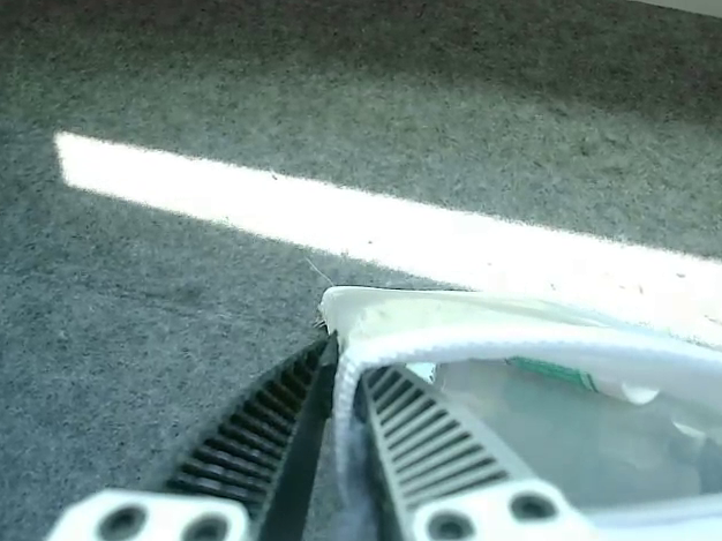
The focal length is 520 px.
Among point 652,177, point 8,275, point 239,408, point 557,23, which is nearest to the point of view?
point 239,408

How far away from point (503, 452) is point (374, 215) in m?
0.245

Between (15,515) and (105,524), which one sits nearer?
(105,524)

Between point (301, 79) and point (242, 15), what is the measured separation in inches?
2.71

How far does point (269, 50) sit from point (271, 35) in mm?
13

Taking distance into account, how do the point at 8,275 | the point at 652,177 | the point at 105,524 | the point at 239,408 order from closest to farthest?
the point at 105,524 < the point at 239,408 < the point at 8,275 < the point at 652,177

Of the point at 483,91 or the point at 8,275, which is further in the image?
the point at 483,91

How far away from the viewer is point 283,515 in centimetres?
8.7

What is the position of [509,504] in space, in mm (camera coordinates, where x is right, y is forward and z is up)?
(21, 75, -34)

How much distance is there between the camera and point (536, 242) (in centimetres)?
32.2

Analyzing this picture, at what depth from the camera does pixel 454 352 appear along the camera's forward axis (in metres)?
0.110

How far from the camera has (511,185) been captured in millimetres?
334

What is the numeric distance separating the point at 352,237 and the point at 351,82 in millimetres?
114

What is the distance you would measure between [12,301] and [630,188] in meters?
0.382

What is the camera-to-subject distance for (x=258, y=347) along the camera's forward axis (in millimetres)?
294

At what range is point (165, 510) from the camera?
74mm

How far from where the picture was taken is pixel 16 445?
0.901ft

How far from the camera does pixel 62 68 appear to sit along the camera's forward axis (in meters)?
0.353

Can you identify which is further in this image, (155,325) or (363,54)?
(363,54)

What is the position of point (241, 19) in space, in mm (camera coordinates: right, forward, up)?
(-85, 371, 178)

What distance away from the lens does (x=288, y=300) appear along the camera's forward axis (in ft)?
0.999

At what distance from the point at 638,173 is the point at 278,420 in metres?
0.322

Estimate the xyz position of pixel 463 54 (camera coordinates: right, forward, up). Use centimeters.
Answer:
(7.1, 36.7, 15.1)
